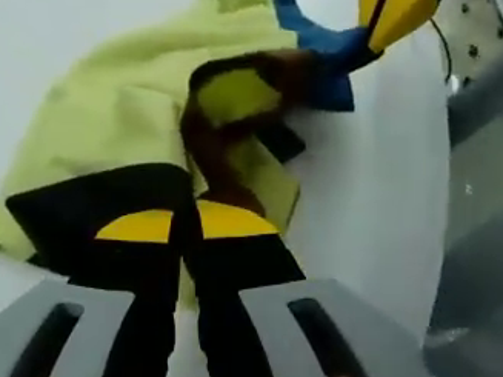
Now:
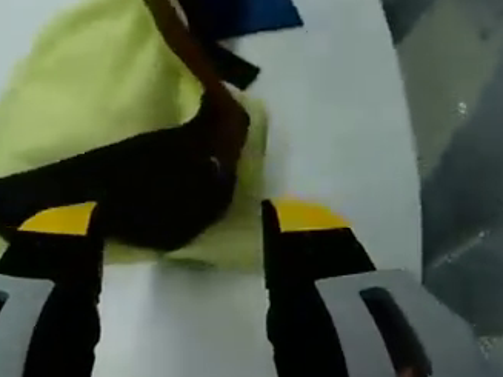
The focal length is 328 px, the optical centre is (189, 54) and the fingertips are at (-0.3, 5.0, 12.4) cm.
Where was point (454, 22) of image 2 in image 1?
out of view
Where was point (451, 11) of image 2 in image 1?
out of view
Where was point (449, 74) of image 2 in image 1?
[486, 186]
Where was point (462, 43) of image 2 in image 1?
out of view
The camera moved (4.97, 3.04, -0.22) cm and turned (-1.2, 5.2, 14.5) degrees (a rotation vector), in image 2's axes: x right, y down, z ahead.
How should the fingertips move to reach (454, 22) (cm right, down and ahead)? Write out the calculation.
Same point in image 1: out of view, so can't triangulate
Estimated depth ~ 17.9 cm
Right of the camera ~ 19.2 cm
Down from the camera ~ -2.3 cm
From the fingertips = (right, down, depth) - fingertips = (19.2, -2.3, 17.9) - (-0.3, 5.0, 12.4) = (19.5, -7.3, 5.5) cm
Between the fingers? no
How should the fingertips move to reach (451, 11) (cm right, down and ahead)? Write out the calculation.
Same point in image 1: out of view, so can't triangulate
Estimated depth ~ 18.5 cm
Right of the camera ~ 19.5 cm
Down from the camera ~ -3.2 cm
From the fingertips = (right, down, depth) - fingertips = (19.5, -3.2, 18.5) - (-0.3, 5.0, 12.4) = (19.8, -8.2, 6.1) cm
Between the fingers? no
